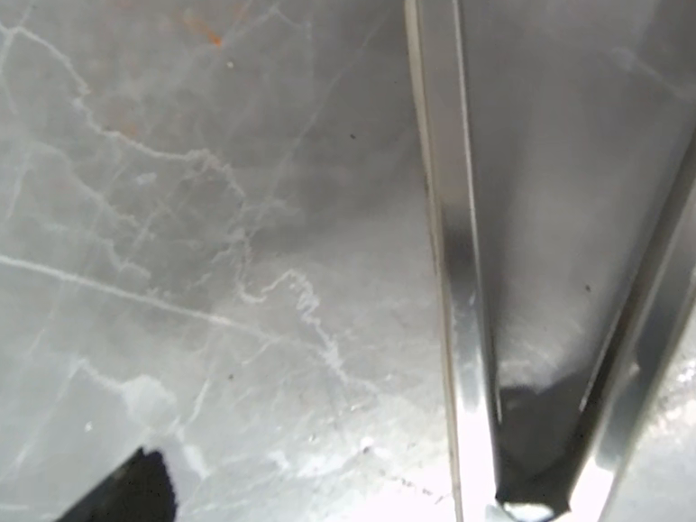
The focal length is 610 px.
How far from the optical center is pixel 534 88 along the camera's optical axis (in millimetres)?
117

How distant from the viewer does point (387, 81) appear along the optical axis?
0.403 feet

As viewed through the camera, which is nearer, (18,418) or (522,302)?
(522,302)

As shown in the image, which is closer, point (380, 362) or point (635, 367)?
point (635, 367)

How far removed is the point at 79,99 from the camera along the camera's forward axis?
0.138m

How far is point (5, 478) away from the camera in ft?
0.537

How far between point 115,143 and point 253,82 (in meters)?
0.033

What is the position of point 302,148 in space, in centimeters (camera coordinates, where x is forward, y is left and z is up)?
(13.0, 0.9, 2.3)

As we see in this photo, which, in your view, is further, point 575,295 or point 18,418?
point 18,418

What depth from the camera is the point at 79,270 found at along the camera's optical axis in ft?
0.484

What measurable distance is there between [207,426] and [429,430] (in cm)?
4.9

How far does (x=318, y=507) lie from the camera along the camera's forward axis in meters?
0.150

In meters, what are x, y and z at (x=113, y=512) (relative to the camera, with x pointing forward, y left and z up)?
(0.095, 0.029, -0.030)

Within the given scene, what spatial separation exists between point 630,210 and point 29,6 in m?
0.133

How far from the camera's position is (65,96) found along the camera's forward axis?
139 millimetres

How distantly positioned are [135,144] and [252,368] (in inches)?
2.04

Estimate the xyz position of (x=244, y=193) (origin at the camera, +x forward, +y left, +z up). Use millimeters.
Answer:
(135, 21, 14)

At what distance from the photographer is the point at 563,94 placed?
116mm

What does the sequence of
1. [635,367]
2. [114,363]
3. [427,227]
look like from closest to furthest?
1. [635,367]
2. [427,227]
3. [114,363]

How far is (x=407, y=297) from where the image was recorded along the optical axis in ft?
0.440

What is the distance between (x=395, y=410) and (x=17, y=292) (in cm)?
8.6

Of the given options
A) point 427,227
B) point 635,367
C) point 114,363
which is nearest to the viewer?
point 635,367

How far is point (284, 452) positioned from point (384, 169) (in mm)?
63
